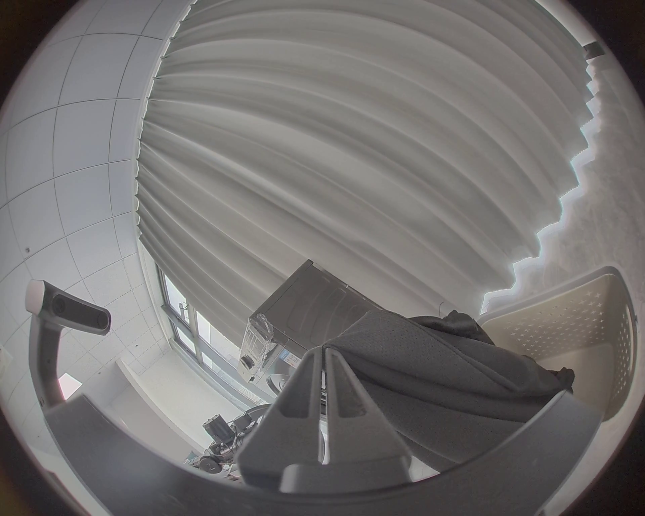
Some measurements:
Roughly how much farther back than pixel column 361, row 116 is pixel column 207, row 333, in millimeters? Leave out the unit.
1744
Roughly how much farther back than pixel column 265, row 124 is pixel column 200, row 329, in millimeters? Leave out the unit.
1673
Roughly how much farther back than pixel column 301, row 98 is pixel column 403, row 309, in millimeters? Leave out the unit.
200
Could you estimate how far pixel column 354, row 133 is from the camera, in millimeters? Leave out the unit.
556
what's the real distance pixel column 207, row 333 to pixel column 361, row 116
Measure in millimeters. Leave out the unit.
3072
